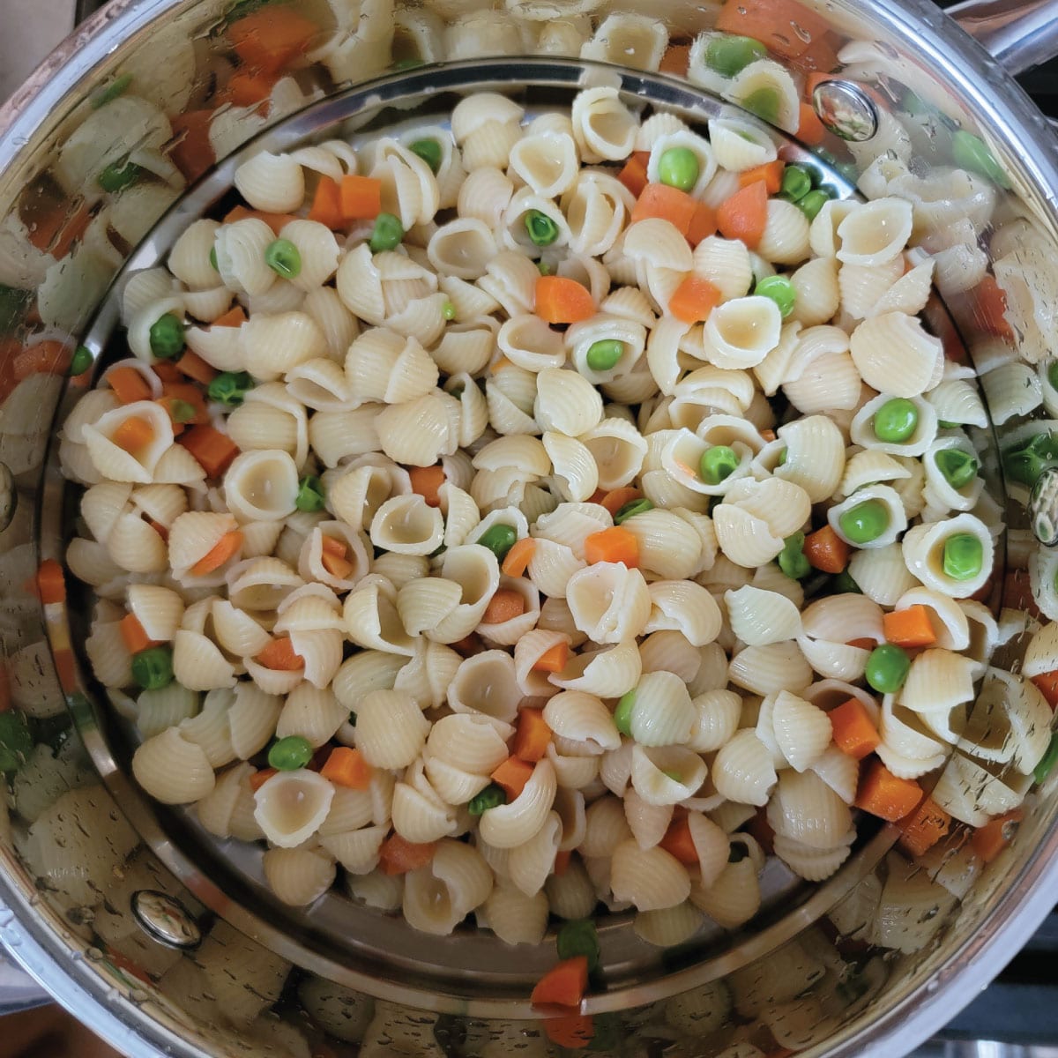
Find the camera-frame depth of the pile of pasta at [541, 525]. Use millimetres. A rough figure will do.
266
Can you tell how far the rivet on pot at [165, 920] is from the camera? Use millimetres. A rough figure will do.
253
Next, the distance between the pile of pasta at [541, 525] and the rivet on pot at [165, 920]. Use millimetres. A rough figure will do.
97
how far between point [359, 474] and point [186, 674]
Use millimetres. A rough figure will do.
48
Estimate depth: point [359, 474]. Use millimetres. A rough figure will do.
264
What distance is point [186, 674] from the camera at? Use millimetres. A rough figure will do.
262
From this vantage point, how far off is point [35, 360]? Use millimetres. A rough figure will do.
266
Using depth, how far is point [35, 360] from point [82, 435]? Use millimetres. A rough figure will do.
16
